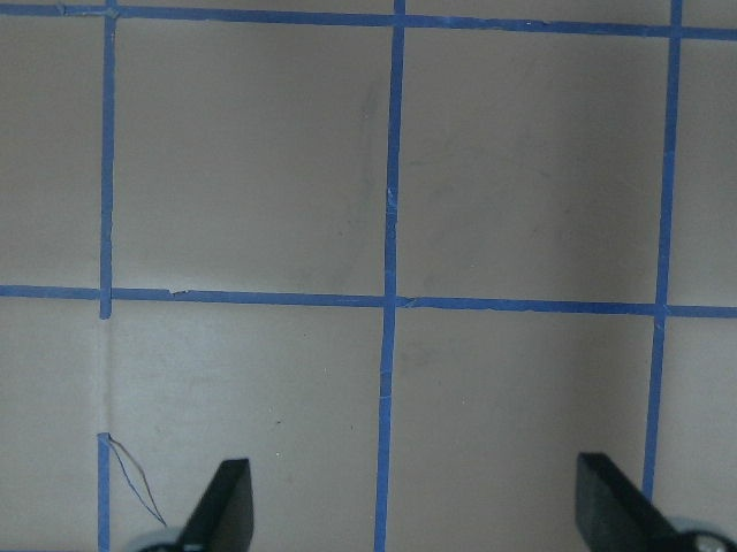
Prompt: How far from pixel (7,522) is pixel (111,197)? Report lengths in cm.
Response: 30.6 centimetres

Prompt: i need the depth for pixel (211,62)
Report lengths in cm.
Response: 45.1 centimetres

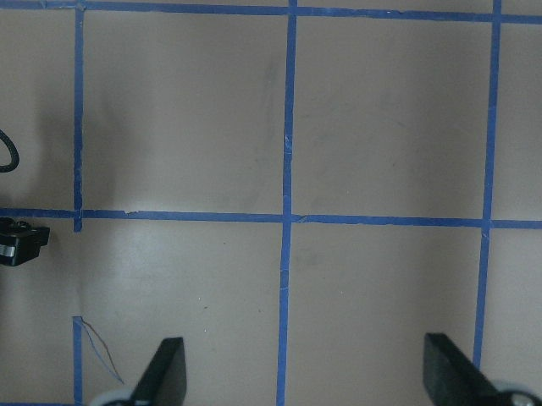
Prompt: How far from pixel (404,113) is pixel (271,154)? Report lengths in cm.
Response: 16.2 centimetres

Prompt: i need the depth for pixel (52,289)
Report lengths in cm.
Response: 46.8 centimetres

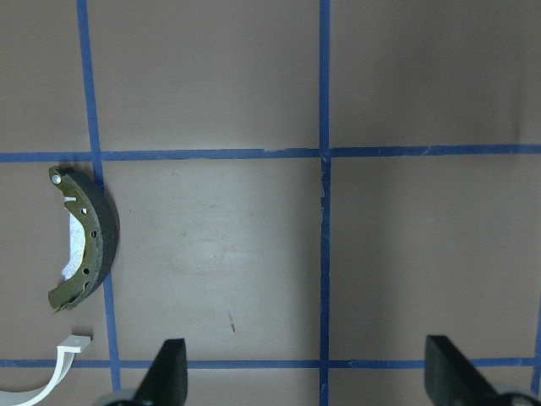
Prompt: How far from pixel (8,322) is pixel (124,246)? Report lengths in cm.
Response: 16.8 centimetres

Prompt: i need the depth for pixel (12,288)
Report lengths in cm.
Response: 44.0 centimetres

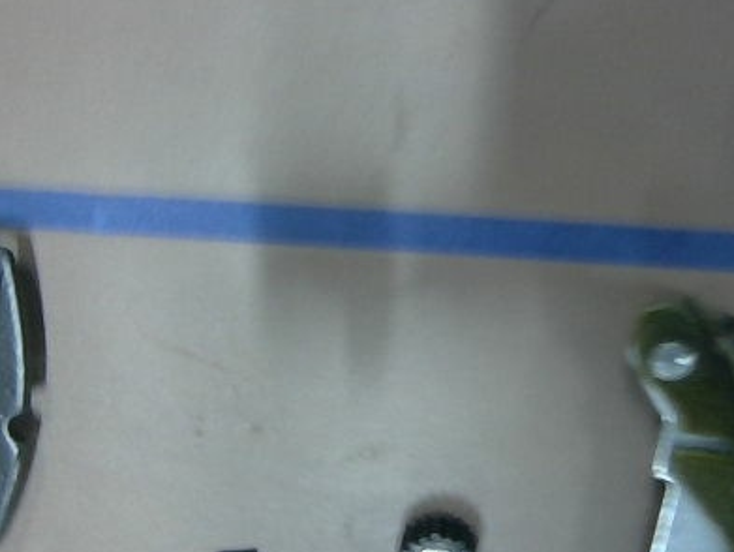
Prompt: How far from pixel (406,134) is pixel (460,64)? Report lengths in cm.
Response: 2.3 centimetres

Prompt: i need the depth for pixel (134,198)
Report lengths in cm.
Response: 24.4 centimetres

